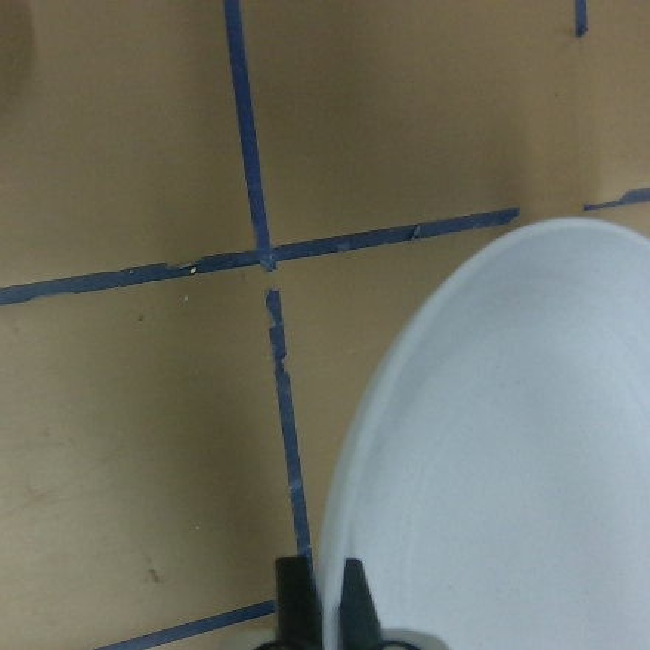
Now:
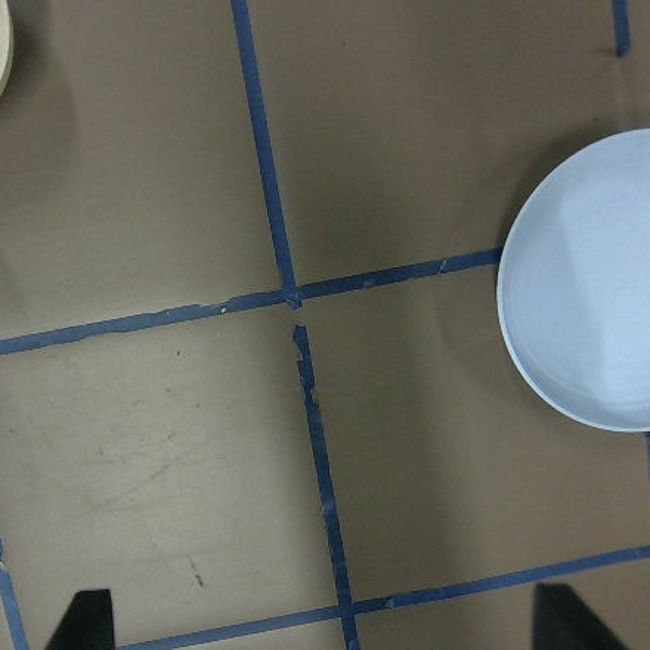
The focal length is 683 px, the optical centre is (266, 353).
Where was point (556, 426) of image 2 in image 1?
hidden
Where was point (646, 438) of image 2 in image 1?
hidden
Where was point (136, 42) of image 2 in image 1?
out of view
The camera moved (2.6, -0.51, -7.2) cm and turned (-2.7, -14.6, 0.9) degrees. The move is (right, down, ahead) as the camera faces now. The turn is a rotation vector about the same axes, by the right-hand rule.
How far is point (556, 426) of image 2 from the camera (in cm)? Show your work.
In image 1: hidden, so can't triangulate
Estimated depth ≈ 49.4 cm
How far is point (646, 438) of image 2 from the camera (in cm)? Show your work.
In image 1: hidden, so can't triangulate
Estimated depth ≈ 49.9 cm
